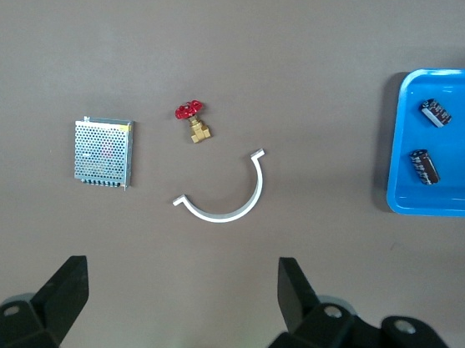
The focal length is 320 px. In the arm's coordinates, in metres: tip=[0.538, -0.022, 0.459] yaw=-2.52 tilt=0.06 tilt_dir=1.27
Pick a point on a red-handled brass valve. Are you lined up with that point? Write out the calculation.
Red-handled brass valve: pixel (186, 111)
Spot straight below the gripper: (209, 155)
Gap right in the picture: about -0.038 m
Gap up in the picture: about 0.085 m
Picture right, in the arm's axes = (cos(yaw), sin(yaw)) = (cos(-2.52), sin(-2.52)) = (-0.813, -0.582)
Picture up, in the arm's axes = (-sin(yaw), cos(yaw)) = (0.582, -0.813)
Move = gap right * picture right + gap up * picture up = -0.038 * (-0.813, -0.582) + 0.085 * (0.582, -0.813) = (0.080, -0.047) m
Target = tip + move = (0.538, -0.022) + (0.080, -0.047) = (0.618, -0.069) m
Length of the move = sqrt(0.080^2 + (-0.047)^2) = 0.093 m
Lined up (within 0.02 m)? 0.093 >= 0.02, so no
